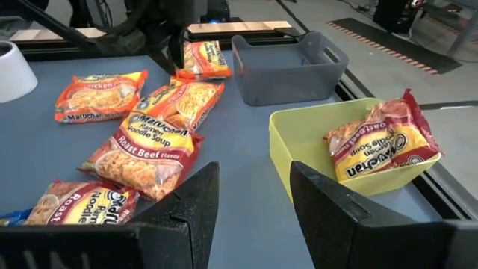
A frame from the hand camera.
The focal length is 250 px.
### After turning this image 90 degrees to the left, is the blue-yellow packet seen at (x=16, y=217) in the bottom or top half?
bottom

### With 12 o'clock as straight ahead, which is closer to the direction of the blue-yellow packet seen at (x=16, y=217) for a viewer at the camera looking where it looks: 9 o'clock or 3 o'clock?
9 o'clock

